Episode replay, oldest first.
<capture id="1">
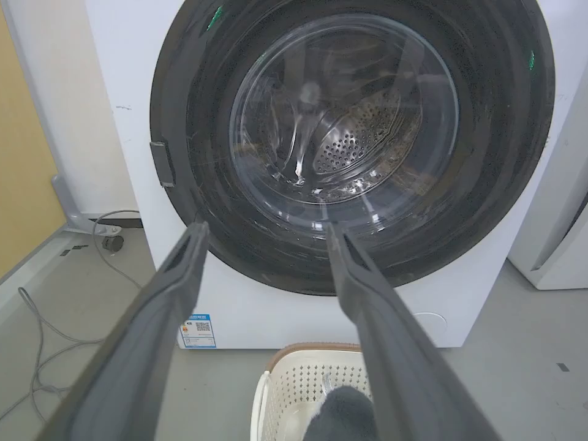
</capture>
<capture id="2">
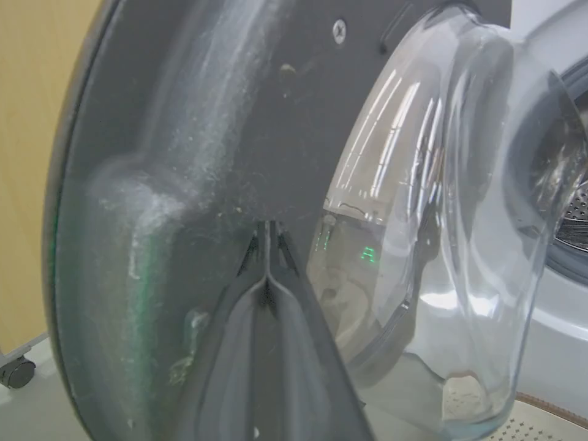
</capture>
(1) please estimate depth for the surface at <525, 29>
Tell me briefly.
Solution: 34.2 cm from the camera.
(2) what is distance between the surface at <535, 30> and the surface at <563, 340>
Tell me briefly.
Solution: Somewhere around 44.1 cm.
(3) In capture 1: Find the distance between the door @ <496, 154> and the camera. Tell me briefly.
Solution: 38.3 cm or so.
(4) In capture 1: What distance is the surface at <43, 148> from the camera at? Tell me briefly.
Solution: About 87.2 cm.
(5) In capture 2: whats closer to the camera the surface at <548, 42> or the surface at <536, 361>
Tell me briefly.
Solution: Closer: the surface at <548, 42>
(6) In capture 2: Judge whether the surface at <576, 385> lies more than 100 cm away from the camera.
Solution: No
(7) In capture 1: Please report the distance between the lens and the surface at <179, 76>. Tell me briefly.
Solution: Roughly 32.6 cm from the viewpoint.
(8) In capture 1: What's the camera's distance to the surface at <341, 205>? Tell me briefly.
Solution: Estimated at 49.6 cm.
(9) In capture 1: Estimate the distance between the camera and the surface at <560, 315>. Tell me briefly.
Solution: 77.2 cm or so.
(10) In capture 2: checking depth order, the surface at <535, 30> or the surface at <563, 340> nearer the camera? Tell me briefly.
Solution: The surface at <535, 30>, by the look of it.
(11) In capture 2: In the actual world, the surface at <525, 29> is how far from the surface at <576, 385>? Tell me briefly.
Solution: Approximately 53.7 cm.
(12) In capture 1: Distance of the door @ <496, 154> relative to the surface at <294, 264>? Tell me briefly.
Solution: It comes to 31.1 cm.
